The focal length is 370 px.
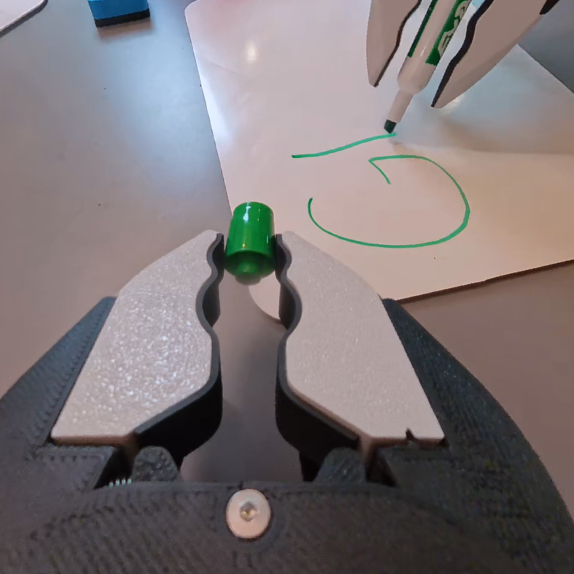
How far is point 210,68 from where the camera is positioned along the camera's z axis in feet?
0.861

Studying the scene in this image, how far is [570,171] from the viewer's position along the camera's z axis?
218 mm

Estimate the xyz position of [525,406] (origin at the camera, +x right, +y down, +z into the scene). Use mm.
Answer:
(92, 45, 160)

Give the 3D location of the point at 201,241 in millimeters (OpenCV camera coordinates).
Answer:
(-28, -15, 115)

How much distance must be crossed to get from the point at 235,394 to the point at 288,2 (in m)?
0.331

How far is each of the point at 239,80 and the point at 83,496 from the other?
0.272 meters

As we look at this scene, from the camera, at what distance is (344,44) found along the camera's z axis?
0.277 meters

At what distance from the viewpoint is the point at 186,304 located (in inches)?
3.58

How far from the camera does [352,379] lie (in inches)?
3.03

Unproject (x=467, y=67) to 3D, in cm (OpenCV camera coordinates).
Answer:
(9.1, -11.4, 19.2)

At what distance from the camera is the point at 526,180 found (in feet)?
0.702

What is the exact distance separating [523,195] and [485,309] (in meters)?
0.076

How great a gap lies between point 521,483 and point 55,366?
8.5cm

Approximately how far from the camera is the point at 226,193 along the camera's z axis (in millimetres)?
208

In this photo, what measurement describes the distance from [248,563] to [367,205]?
182 millimetres

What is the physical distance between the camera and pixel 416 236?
19.5cm

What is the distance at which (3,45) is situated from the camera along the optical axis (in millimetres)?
280
